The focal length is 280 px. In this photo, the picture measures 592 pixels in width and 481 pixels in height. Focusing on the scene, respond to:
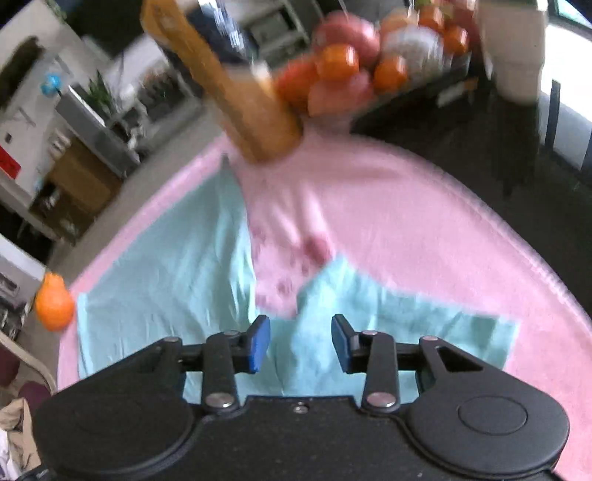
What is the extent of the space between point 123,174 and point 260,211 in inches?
85.14

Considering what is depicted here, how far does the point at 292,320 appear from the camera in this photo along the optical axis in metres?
0.189

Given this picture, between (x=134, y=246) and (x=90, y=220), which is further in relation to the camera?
(x=90, y=220)

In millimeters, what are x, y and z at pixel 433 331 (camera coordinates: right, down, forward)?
(84, 49, 156)

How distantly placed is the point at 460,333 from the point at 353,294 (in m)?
0.079

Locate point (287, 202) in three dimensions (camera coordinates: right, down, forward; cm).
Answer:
(-1.5, -5.4, 27.8)

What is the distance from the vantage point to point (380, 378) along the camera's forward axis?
0.064 m

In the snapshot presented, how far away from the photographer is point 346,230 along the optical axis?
23.0 cm

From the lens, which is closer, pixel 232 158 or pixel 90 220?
pixel 232 158

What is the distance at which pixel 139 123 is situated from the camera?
65.95 inches

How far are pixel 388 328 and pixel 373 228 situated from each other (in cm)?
8.5

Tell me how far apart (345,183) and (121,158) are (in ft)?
7.149

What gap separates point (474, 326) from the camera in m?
0.144

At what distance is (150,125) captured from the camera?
1724 millimetres

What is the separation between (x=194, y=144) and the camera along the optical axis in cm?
150.8

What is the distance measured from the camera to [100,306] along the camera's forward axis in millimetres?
355

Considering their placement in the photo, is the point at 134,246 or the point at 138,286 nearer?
the point at 138,286
